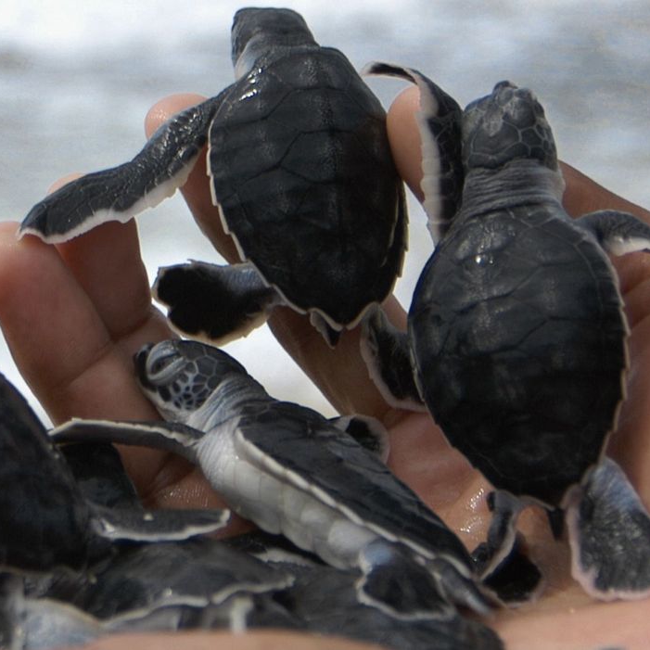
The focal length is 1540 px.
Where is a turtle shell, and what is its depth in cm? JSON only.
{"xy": [520, 347], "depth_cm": 22.5}
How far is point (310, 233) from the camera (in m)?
0.257
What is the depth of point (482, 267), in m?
0.234
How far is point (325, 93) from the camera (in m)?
0.269
